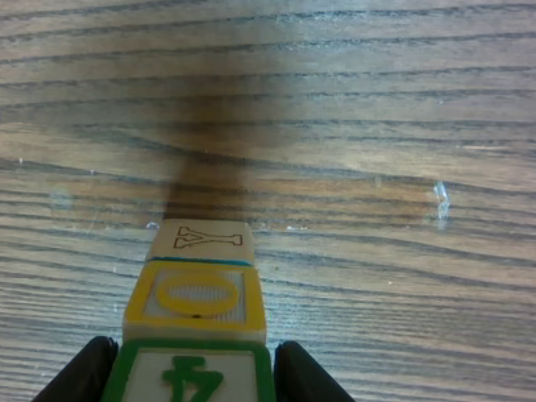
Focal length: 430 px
Give the distance from the end effector fingertips to the green-faced cube @ [190, 386]. In mm, please. Answer: 25 mm.
To aim straight at the yellow-rimmed cube @ [195, 299], how far up or down in the gripper frame should the gripper travel? In mm, please. Answer: 14 mm up.
how much to nudge the hand left or right for the yellow-rimmed cube @ [195, 299]
In mm, please. Answer: 3 mm left.
